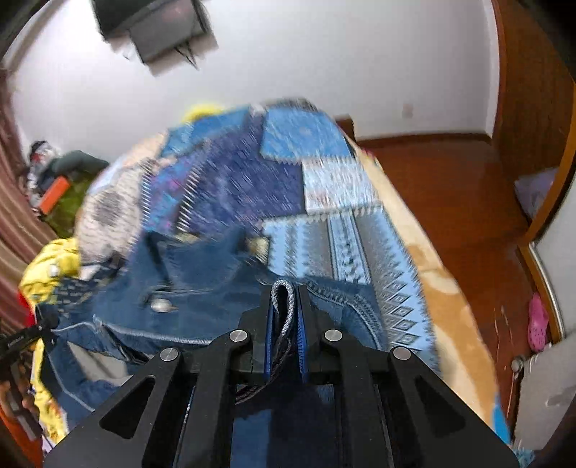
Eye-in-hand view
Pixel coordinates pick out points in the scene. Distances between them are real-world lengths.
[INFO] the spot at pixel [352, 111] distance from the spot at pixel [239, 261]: 51.2 inches
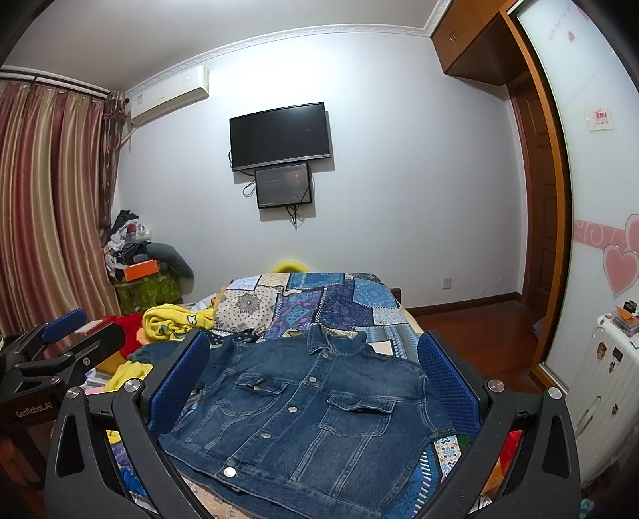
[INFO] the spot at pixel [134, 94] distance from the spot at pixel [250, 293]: 95.6 inches
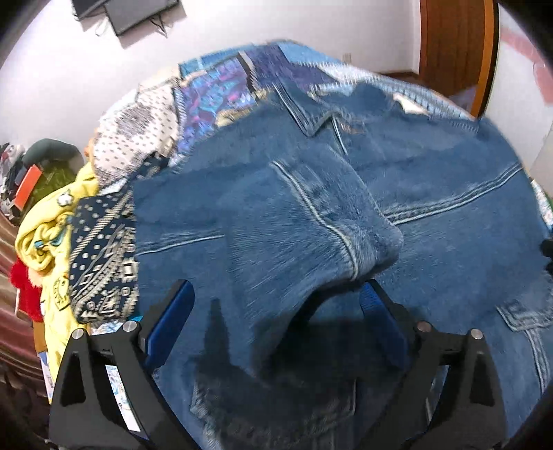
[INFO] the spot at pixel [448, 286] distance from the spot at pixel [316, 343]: 3.9 inches
